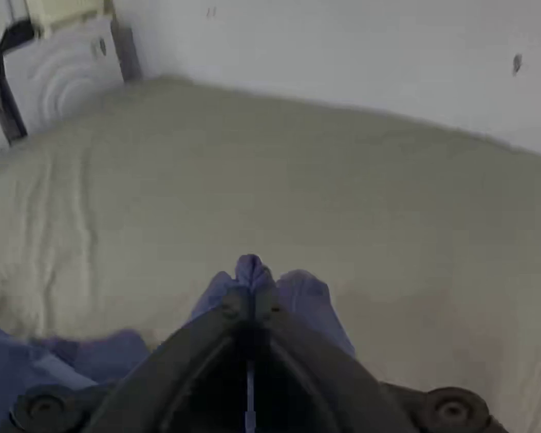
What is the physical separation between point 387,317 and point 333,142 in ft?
1.341

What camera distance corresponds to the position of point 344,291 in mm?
347

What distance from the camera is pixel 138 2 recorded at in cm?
102.6

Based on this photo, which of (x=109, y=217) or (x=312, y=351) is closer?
(x=312, y=351)

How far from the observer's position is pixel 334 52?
0.723 metres

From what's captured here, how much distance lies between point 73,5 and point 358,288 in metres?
1.625

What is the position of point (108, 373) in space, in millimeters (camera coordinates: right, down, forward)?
(-169, 178, 260)

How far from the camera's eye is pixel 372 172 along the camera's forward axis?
519 millimetres

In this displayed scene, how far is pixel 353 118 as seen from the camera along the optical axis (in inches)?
27.66

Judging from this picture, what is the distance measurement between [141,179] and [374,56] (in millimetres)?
659

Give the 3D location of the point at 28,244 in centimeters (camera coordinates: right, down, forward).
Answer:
(-44.9, 7.4, 42.7)

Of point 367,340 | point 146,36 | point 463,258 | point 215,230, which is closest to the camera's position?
point 367,340

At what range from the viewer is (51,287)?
0.361m

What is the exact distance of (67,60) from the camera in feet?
3.113

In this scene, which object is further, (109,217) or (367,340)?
(109,217)

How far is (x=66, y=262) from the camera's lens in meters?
0.397

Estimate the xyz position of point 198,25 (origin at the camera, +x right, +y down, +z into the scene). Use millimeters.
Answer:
(-279, -728, 935)

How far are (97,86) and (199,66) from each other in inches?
21.10

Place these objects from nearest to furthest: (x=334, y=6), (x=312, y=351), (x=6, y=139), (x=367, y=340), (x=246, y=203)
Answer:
(x=312, y=351)
(x=367, y=340)
(x=246, y=203)
(x=334, y=6)
(x=6, y=139)

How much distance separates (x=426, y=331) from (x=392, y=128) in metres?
0.506

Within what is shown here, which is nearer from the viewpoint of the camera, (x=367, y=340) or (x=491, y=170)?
(x=367, y=340)

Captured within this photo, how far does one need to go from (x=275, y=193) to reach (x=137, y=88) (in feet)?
3.278

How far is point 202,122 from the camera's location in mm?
748
